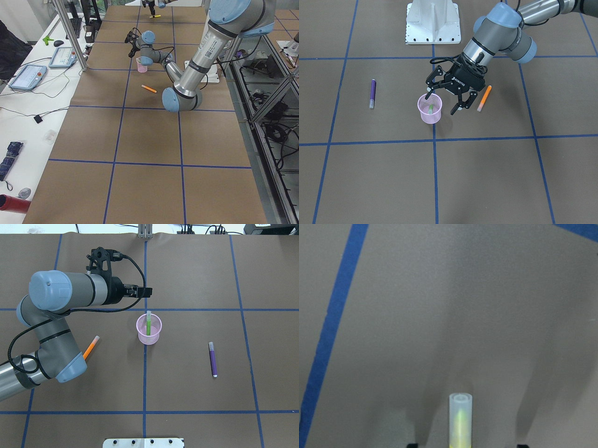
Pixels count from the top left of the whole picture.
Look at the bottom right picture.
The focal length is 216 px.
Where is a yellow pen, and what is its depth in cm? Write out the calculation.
Pixel: (460, 422)
Endpoints: (449, 420), (472, 420)
Apparent span = 472 - 449 = 23 px
True span ≈ 1.6 cm
Depth = focal length * true span / apparent span = 216 * 1.6 / 23 = 15.0 cm
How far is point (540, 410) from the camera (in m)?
0.16
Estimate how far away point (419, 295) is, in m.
0.15
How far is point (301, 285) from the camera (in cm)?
14.3
